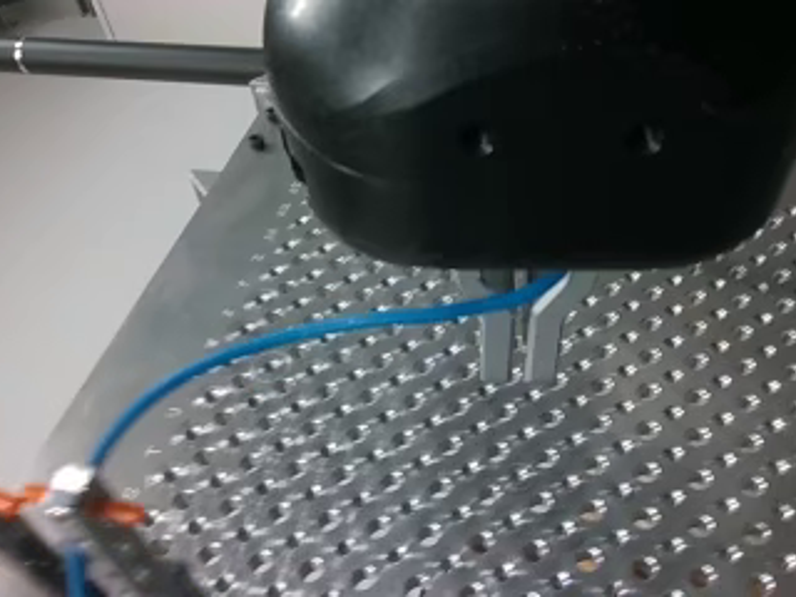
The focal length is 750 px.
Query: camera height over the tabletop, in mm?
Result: 267
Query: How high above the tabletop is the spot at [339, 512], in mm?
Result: 0
